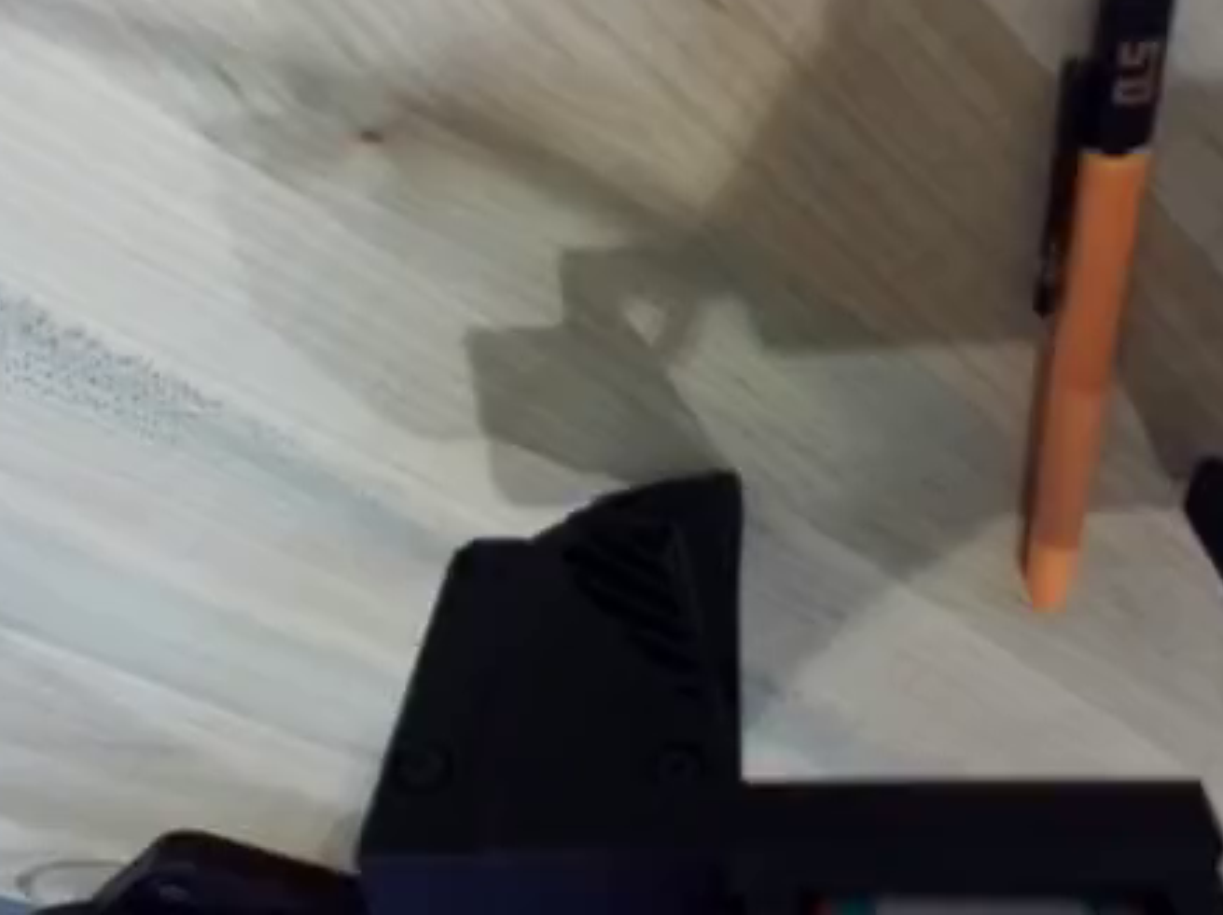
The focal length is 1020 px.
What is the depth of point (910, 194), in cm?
16.6
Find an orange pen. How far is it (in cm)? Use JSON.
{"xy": [1112, 88], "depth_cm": 14.5}
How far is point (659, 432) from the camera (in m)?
0.197
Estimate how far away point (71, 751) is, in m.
0.257
